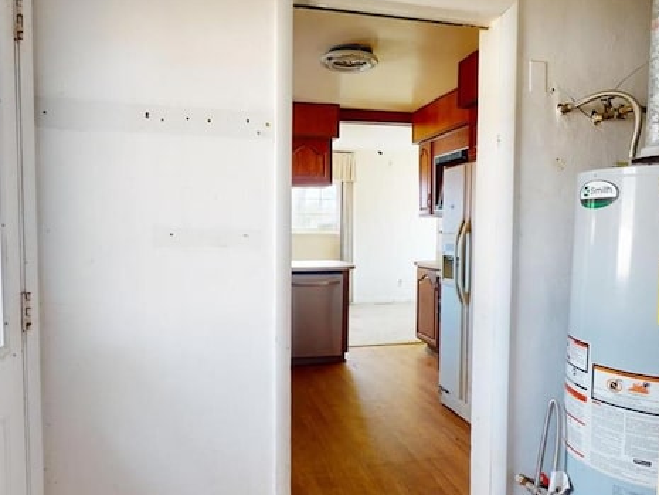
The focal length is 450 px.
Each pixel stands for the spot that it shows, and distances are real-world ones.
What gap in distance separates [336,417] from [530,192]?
73.9 inches

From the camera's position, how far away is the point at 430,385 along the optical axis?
11.6 ft

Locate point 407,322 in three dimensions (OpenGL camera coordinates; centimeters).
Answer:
(99, -96, -585)

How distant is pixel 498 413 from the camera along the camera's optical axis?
1.66m

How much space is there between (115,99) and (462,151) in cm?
260

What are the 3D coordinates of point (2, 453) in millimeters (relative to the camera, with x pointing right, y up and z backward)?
(-794, -498, -1076)

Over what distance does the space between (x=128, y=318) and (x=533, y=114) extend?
1.54 metres

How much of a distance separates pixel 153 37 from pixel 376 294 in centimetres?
626

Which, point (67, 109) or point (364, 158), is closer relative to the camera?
point (67, 109)

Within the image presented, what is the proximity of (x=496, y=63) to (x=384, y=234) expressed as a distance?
5634mm

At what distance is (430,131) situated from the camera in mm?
3784

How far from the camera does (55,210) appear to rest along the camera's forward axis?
128 cm

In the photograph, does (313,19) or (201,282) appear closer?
(201,282)

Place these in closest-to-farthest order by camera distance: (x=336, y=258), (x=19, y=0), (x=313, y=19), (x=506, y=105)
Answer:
(x=19, y=0), (x=506, y=105), (x=313, y=19), (x=336, y=258)

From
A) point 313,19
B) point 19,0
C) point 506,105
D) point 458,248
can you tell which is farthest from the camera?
point 458,248

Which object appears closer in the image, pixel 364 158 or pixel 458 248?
pixel 458 248

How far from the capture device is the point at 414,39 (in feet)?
8.28

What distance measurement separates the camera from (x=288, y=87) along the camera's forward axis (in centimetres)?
140

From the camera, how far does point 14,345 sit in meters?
1.15

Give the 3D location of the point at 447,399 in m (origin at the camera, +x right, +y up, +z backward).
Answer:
(0.79, -1.03, -3.09)

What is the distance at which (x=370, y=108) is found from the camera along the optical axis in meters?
4.05

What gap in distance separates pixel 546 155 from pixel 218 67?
1.18m

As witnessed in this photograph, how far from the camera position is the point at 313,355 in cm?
398
